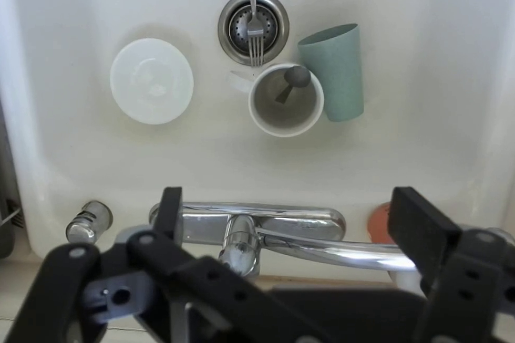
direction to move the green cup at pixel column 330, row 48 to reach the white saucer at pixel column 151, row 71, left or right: left
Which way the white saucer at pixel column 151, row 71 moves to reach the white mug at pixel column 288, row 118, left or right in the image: right.
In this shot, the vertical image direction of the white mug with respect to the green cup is down.
